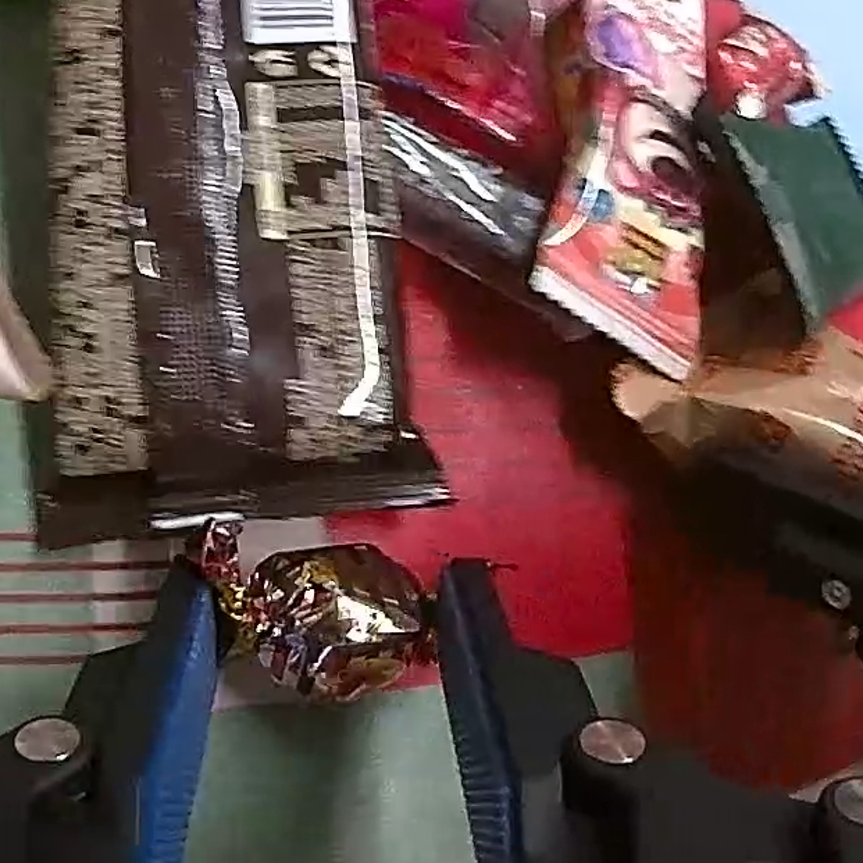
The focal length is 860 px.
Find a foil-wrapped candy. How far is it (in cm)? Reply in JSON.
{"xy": [334, 623], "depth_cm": 11.3}
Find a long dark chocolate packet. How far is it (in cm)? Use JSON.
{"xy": [225, 216], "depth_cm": 12.3}
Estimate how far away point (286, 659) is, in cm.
11.2
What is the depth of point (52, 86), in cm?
12.3
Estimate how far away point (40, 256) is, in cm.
13.7
